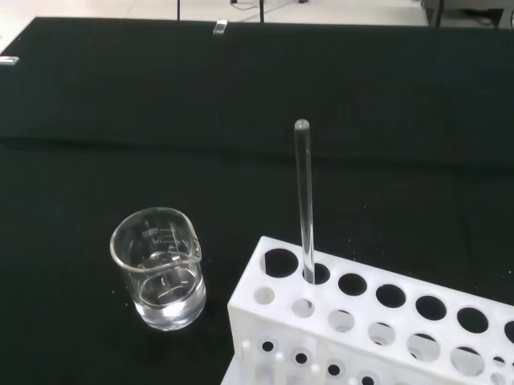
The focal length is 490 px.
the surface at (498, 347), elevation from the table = 9 centimeters
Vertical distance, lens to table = 41 centimeters
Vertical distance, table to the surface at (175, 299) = 4 centimeters
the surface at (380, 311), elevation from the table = 9 centimeters
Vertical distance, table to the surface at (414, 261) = 0 centimeters
